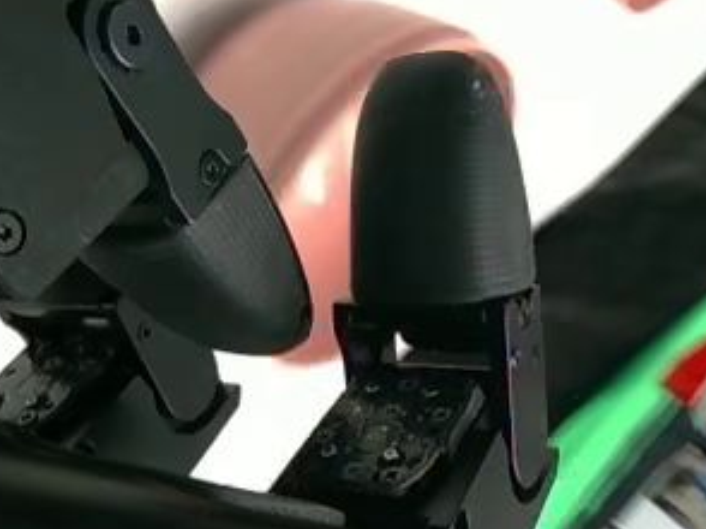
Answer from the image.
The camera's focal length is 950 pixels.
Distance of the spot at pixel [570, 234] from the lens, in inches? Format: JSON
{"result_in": 33.6}
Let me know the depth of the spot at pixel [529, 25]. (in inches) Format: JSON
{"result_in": 19.7}
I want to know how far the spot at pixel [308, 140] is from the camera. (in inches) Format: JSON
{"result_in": 11.7}
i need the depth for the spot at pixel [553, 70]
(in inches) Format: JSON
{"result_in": 21.8}
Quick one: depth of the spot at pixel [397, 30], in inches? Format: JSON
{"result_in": 12.6}
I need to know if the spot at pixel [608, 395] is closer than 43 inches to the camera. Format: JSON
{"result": true}
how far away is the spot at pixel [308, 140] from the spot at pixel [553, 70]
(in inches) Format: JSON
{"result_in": 11.7}
